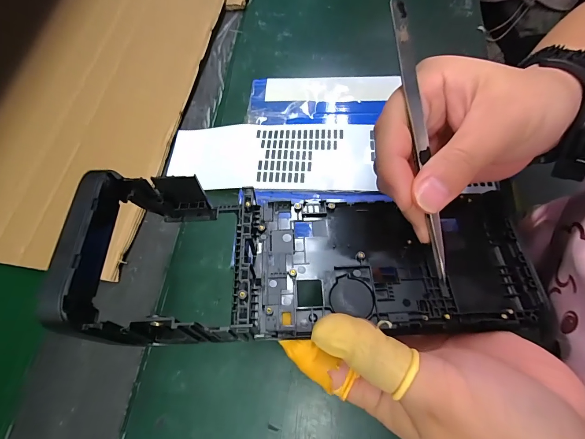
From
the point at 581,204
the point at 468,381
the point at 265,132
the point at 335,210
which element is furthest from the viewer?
the point at 265,132

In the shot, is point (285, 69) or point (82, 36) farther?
point (82, 36)

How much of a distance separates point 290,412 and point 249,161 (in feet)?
0.614

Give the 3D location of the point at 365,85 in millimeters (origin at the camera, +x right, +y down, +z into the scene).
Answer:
(69, -126, 303)

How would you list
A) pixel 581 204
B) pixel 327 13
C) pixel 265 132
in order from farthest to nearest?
pixel 327 13
pixel 265 132
pixel 581 204

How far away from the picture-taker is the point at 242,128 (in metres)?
0.288

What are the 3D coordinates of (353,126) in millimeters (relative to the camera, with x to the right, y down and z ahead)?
(53, -80, 278)

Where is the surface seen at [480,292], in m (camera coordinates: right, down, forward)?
(0.094, 0.037, 0.162)

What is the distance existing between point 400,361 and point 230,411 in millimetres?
136

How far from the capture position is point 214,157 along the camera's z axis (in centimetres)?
28.2

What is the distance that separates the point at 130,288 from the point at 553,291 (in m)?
0.307

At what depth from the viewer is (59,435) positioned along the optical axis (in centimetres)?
20.8

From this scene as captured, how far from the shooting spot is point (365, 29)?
34.7cm

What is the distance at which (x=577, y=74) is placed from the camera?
0.170 metres

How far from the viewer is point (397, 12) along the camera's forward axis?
5.77 inches

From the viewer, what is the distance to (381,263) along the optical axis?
0.561 feet

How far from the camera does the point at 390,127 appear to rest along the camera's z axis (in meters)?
0.150

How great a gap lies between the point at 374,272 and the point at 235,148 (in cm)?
17.1

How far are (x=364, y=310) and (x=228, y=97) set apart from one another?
25.0 centimetres

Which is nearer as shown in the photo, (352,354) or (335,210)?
(352,354)

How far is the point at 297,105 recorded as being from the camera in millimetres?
297

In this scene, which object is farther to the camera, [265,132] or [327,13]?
[327,13]

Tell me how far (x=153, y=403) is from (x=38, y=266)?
0.149 metres
